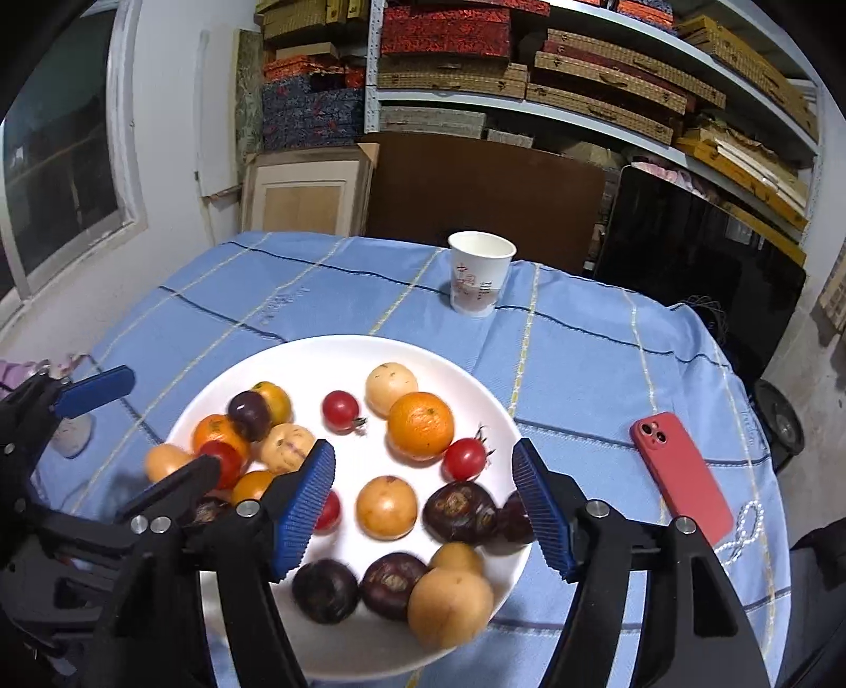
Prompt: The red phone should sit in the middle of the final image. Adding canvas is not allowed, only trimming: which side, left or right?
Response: Left

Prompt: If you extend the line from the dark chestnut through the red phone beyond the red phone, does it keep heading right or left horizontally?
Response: Right

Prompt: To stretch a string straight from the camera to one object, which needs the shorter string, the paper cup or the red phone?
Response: The red phone

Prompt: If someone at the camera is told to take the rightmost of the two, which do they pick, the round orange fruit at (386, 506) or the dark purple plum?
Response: The dark purple plum

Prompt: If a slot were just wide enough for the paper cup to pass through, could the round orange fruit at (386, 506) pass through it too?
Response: Yes

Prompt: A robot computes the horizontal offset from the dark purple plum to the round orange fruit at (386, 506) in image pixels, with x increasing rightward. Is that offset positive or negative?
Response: Negative

